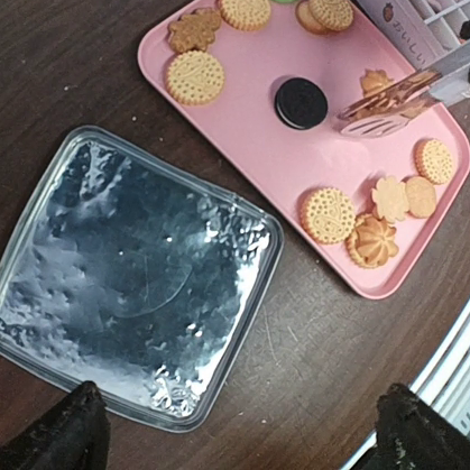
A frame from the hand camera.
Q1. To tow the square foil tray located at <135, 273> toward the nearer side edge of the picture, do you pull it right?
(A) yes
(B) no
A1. B

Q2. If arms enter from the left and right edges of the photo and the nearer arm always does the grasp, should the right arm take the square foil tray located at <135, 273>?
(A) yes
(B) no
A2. B

